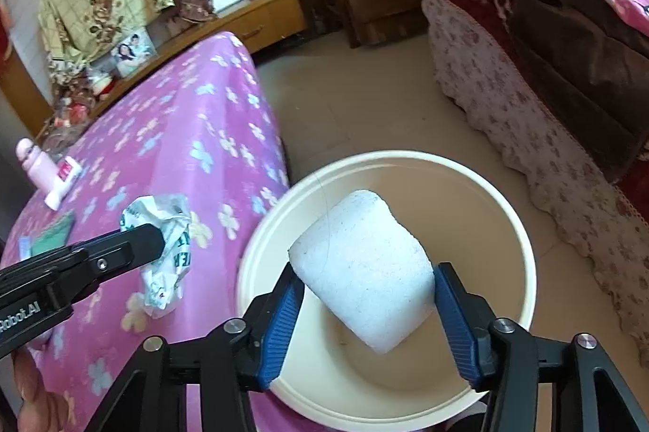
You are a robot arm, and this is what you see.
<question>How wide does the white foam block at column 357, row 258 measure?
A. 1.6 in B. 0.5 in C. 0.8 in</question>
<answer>A</answer>
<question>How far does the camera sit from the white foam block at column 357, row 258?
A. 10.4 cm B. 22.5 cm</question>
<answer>A</answer>
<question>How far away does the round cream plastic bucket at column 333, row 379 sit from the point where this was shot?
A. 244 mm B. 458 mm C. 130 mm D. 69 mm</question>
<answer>A</answer>
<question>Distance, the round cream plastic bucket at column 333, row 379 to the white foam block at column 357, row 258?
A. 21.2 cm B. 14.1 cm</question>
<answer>A</answer>
